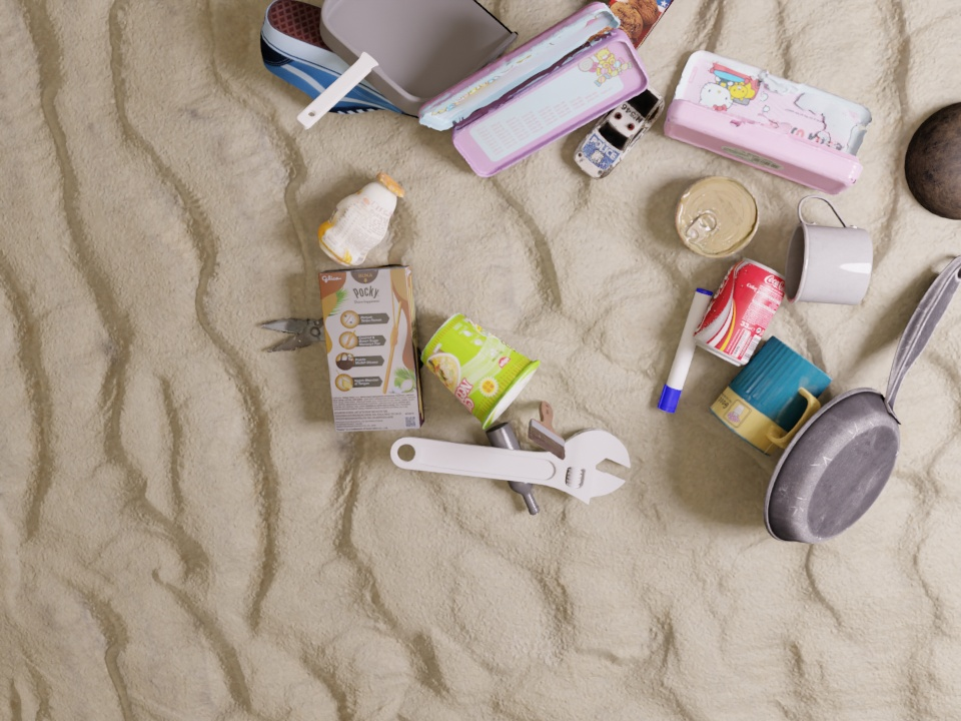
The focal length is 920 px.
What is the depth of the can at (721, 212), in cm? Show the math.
Edge pixels: (674, 217), (758, 217)
Actual span ~ 9.0 cm
Apparent span = 758 - 674 = 84 px
Depth = focal length * actual span / apparent span = 920 * 9.0 / 84 = 98.6 cm
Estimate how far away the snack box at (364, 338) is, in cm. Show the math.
Edge pixels: (366, 267), (381, 430)
Actual span ~ 18.9 cm
Apparent span = sqrt((381 - 366)**2 + (430 - 267)**2) = 164 px
Depth = focal length * actual span / apparent span = 920 * 18.9 / 164 = 106.0 cm
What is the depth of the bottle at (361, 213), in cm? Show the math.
Edge pixels: (396, 181), (329, 258)
Actual span ~ 11.4 cm
Apparent span = sqrt((396 - 329)**2 + (258 - 181)**2) = 102 px
Depth = focal length * actual span / apparent span = 920 * 11.4 / 102 = 102.8 cm
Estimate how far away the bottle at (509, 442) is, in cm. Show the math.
Edge pixels: (496, 424), (537, 514)
Actual span ~ 11.5 cm
Apparent span = sqrt((537 - 496)**2 + (514 - 424)**2) = 99 px
Depth = focal length * actual span / apparent span = 920 * 11.5 / 99 = 106.9 cm
